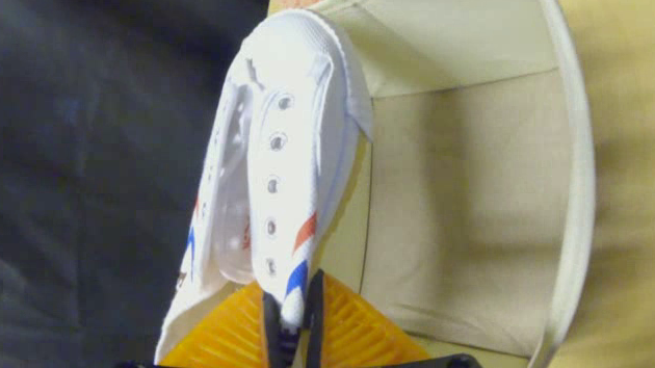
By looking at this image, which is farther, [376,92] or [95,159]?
[95,159]

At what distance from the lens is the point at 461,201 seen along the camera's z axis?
280 mm

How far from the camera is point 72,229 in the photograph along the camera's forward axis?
45.2 centimetres

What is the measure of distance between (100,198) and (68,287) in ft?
0.66

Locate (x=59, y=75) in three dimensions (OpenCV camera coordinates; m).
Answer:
(-0.431, -0.190, 0.399)

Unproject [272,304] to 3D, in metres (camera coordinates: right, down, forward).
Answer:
(-0.019, 0.052, 0.120)

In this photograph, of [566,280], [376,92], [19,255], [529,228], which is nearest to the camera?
[566,280]

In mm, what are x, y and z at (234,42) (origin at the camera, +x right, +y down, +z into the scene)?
(-186, -328, 616)

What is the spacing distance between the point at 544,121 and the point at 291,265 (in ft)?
0.74

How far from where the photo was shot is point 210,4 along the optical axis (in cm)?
55.7

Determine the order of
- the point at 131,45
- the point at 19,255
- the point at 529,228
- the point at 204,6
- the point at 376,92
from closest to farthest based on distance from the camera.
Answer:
the point at 529,228, the point at 376,92, the point at 19,255, the point at 131,45, the point at 204,6

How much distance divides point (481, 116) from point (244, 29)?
55.8 centimetres

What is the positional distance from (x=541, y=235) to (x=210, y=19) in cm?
66.8

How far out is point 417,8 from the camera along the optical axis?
0.16 m

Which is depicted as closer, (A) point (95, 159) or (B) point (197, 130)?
(A) point (95, 159)

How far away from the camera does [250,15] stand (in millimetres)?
620

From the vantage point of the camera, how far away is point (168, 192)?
0.58m

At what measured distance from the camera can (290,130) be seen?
0.417 feet

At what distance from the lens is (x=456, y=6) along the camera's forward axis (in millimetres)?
152

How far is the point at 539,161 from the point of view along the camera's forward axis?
0.23m

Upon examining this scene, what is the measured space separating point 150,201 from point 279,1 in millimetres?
442

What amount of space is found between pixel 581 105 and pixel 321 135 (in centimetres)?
9.2

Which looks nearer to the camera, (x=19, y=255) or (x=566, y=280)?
(x=566, y=280)
